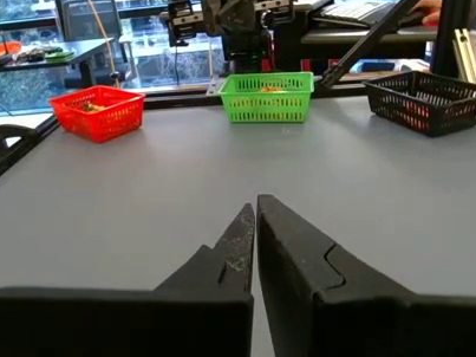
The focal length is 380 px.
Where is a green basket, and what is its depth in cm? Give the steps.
Location: (267, 96)
Edges: (221, 96), (310, 96)
Apparent span = 310 - 221 = 89 px
True span: about 14.2 cm
Distance from the camera = focal length * true span / apparent span = 380 * 14.2 / 89 = 60.6 cm
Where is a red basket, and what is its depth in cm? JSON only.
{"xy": [98, 112], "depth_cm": 61.0}
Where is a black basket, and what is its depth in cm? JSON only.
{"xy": [428, 105], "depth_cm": 51.6}
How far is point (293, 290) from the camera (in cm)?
6.6
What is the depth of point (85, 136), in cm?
64.5
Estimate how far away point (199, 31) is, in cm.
57.6
